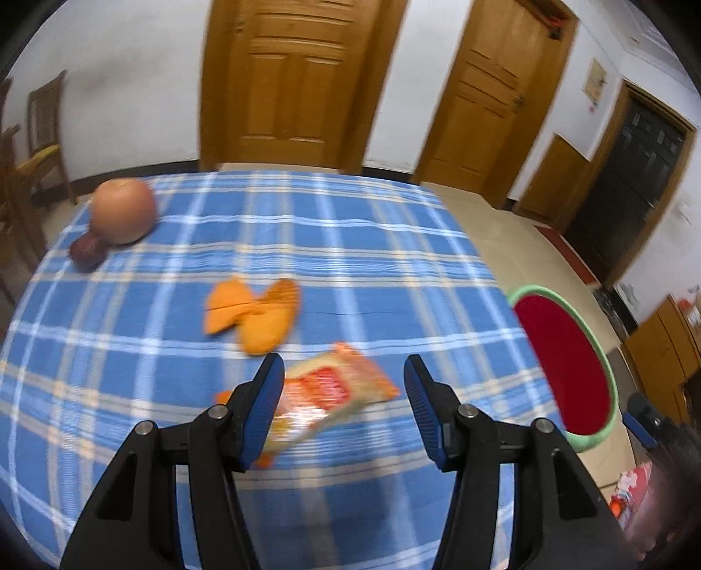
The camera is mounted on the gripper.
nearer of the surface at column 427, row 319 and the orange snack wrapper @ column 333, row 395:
The orange snack wrapper @ column 333, row 395.
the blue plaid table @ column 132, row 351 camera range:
0.143 metres.
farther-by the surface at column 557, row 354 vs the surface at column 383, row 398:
0.188 metres.
